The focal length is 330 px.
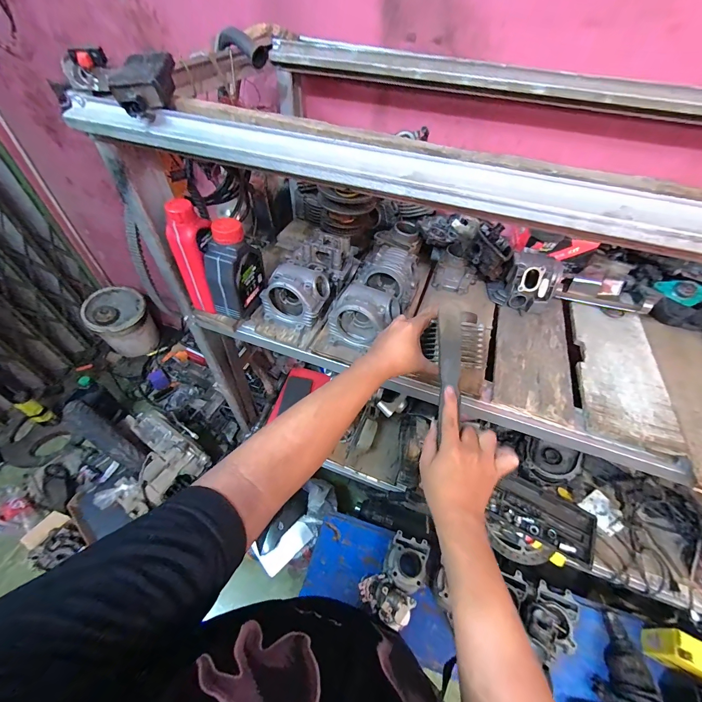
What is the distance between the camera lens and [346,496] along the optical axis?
4.683ft

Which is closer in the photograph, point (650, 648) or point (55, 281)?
point (650, 648)

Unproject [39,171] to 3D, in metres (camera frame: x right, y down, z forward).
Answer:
(-1.314, -0.759, 1.375)

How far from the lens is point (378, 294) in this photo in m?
0.626

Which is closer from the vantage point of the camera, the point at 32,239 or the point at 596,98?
the point at 596,98

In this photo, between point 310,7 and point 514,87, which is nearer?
point 514,87

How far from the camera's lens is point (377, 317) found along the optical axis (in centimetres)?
59.2

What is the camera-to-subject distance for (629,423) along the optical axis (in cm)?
57.4

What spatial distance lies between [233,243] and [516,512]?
1.053 m

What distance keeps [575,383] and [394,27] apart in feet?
2.814

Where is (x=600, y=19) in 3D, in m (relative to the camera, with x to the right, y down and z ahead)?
(0.497, -0.661, 0.649)

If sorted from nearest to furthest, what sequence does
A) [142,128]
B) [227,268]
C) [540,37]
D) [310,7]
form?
[142,128], [227,268], [540,37], [310,7]

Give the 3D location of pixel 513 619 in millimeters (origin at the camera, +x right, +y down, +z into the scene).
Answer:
(172, 284, 344)

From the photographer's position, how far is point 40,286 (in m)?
1.569

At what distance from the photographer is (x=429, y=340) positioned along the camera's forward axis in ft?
1.779

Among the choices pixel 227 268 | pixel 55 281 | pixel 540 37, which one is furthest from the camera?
pixel 55 281

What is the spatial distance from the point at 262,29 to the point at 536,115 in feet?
2.074

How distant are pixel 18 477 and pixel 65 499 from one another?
365 millimetres

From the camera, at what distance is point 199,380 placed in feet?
5.476

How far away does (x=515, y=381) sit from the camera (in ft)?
2.070

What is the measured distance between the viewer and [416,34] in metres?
0.720

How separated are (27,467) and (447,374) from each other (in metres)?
2.053

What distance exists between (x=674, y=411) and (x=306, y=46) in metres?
1.044
